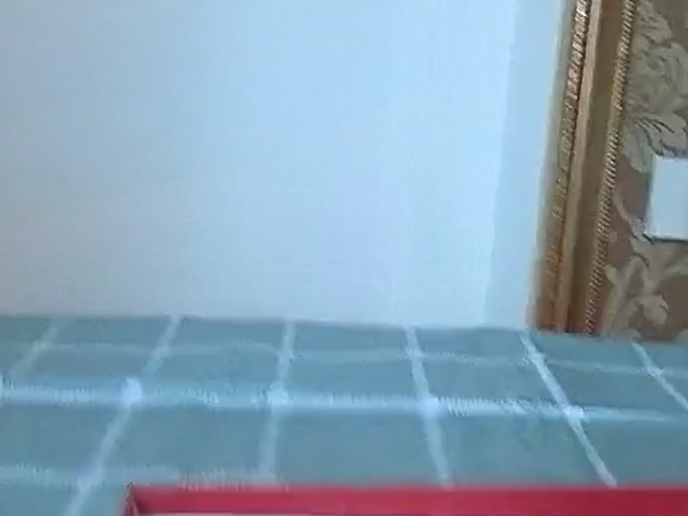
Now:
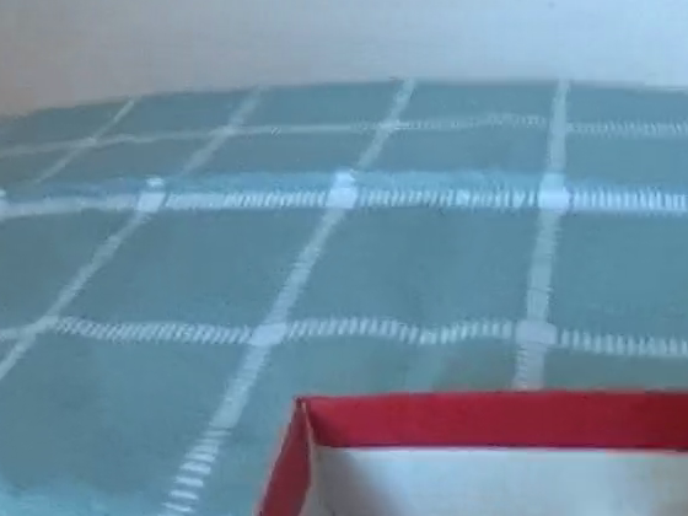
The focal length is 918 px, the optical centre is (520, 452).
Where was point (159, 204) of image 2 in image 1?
[0, 392]
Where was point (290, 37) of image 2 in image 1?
[77, 275]
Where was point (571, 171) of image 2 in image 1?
[292, 383]
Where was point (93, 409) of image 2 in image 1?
out of view
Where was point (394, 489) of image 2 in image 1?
out of view
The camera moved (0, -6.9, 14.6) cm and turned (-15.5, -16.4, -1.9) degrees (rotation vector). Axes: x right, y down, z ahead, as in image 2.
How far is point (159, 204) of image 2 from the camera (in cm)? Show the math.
Match in image 1: (0, 392)
Lens distortion: too large to triangulate
Depth ~ 37.1 cm
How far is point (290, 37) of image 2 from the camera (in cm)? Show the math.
Match in image 1: (77, 275)
Lens distortion: too large to triangulate
Depth ~ 65.2 cm
